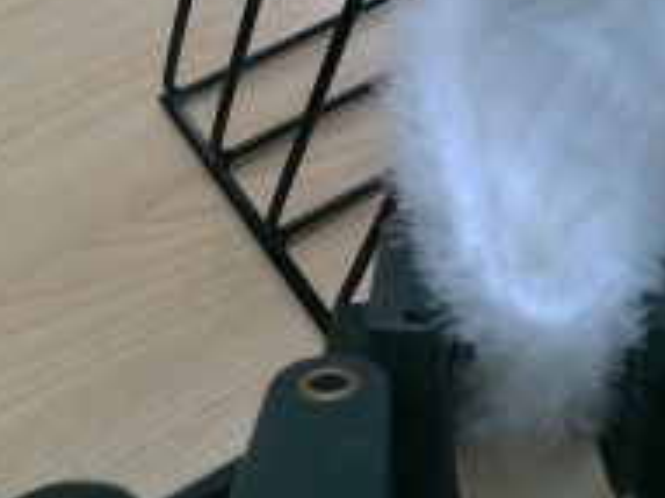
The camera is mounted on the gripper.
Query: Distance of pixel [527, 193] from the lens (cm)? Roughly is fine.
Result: 9 centimeters
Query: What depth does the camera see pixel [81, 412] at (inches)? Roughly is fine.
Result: 7 inches
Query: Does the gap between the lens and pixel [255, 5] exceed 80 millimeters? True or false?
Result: true
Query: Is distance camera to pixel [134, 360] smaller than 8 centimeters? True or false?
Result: false
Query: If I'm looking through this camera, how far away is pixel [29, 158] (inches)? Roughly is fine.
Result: 9 inches
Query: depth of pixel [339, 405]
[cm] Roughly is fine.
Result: 7 centimeters
